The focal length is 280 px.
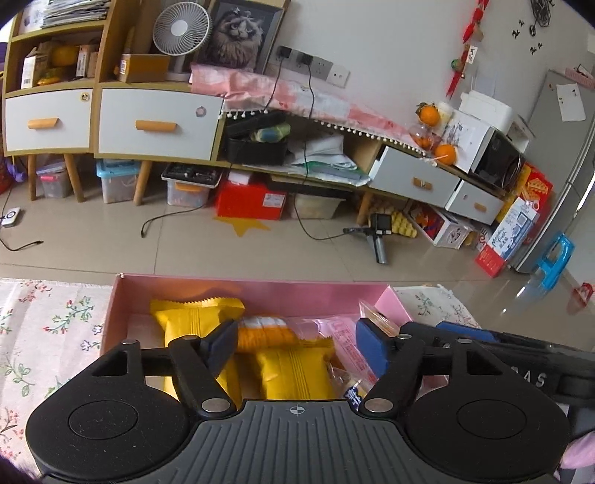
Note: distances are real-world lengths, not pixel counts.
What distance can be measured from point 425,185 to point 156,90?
3.412 feet

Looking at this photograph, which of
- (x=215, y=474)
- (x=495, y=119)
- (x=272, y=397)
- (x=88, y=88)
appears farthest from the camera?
(x=495, y=119)

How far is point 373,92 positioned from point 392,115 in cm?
14.8

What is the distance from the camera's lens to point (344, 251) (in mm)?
1003

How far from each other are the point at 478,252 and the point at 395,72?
3.817 feet

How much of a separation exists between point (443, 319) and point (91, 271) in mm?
780

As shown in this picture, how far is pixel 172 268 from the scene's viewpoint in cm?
69.0

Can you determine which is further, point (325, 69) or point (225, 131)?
point (325, 69)

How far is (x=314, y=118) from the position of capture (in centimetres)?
78.8

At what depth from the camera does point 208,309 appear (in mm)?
185

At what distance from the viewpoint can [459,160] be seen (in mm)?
1095

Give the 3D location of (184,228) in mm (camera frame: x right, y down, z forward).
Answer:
(-359, -90, 820)

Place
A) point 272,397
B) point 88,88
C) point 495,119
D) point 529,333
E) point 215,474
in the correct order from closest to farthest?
point 215,474 < point 272,397 < point 88,88 < point 495,119 < point 529,333

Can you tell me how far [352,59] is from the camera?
0.91m

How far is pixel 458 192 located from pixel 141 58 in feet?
4.38

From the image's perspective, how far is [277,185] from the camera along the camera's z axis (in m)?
0.92

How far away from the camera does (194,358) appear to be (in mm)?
82

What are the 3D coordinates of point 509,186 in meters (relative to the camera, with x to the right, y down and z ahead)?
(1.209, -0.407, 1.216)

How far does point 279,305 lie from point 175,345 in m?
0.15

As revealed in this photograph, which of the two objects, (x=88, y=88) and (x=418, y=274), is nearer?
(x=88, y=88)

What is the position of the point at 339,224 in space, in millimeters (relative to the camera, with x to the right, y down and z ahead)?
(167, -134, 1126)

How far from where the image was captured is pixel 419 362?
8.0cm

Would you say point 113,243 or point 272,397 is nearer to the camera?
point 272,397
